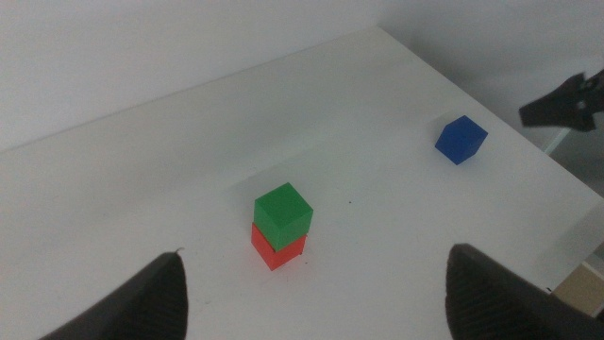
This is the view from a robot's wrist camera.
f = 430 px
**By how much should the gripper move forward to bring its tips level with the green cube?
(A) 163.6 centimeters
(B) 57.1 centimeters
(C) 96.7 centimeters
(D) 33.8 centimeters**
D

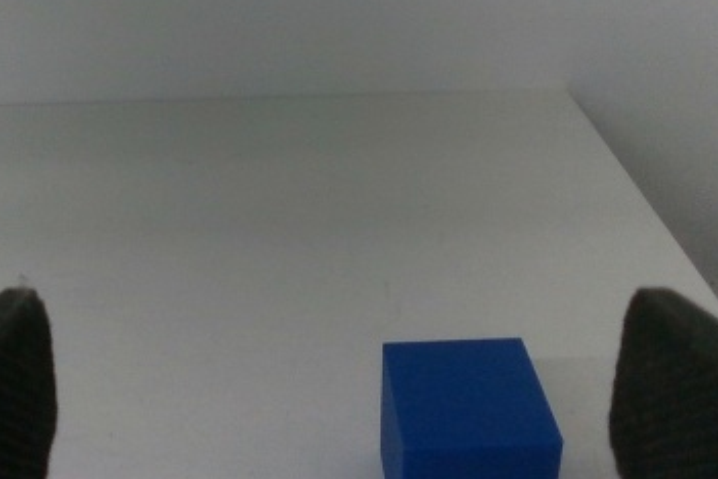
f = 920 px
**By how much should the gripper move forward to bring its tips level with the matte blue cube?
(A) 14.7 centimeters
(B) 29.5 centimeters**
A

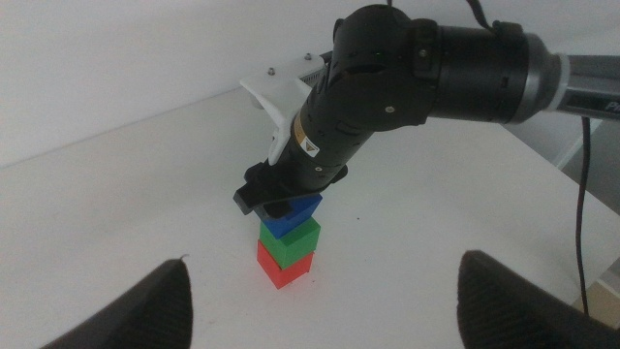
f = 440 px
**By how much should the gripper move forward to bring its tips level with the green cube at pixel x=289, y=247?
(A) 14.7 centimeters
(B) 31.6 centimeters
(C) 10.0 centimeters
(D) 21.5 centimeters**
B

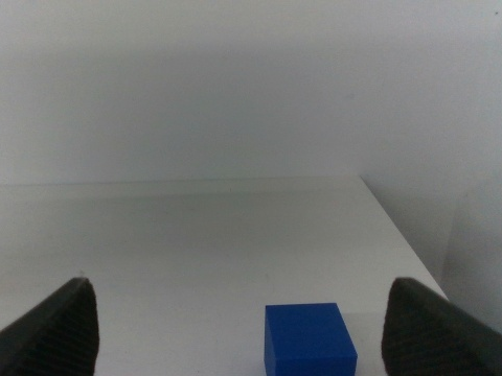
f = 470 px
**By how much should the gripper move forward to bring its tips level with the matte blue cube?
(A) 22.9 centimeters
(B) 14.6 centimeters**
B

